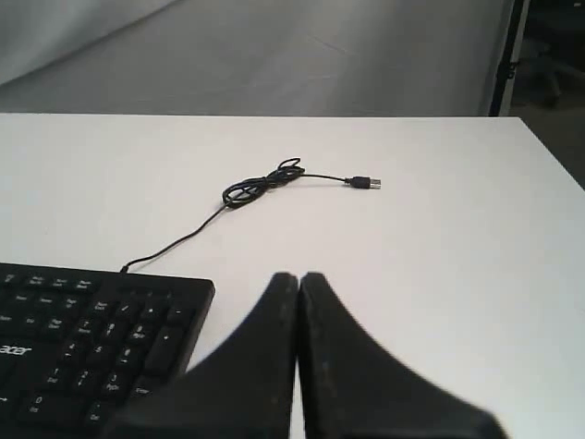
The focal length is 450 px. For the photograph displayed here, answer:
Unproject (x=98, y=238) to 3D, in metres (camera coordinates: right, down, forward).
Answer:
(-0.176, 0.017, 0.417)

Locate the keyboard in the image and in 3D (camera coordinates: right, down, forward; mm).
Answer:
(90,340), at (-130, 77, 298)

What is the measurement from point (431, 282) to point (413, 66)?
2.174ft

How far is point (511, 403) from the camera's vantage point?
0.280 metres

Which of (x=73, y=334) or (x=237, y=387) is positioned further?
(x=73, y=334)

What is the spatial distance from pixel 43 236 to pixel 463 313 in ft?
1.201

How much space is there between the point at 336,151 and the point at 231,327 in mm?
296

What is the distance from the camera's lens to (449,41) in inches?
34.38

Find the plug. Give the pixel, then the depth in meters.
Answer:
(363, 183), 0.480 meters

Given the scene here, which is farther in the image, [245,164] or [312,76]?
[312,76]

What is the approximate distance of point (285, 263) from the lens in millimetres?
385

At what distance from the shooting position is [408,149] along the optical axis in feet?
1.827

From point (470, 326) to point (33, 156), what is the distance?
0.515 m

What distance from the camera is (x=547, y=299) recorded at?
0.349 m

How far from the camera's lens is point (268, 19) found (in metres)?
0.904

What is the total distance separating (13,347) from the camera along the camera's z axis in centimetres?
29.7

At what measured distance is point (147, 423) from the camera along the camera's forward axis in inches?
2.07

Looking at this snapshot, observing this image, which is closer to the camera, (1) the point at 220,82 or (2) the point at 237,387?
(2) the point at 237,387

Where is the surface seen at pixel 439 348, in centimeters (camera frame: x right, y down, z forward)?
(9.9, 8.7, 31.3)
